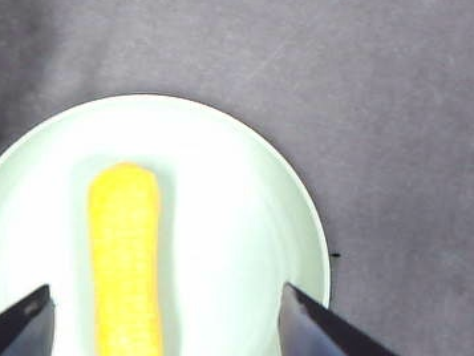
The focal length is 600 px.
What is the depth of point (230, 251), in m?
0.342
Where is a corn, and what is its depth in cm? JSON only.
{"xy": [128, 292], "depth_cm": 29.9}
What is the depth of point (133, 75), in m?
0.383
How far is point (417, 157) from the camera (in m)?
0.366
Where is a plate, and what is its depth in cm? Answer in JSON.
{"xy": [264, 201], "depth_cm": 34.5}
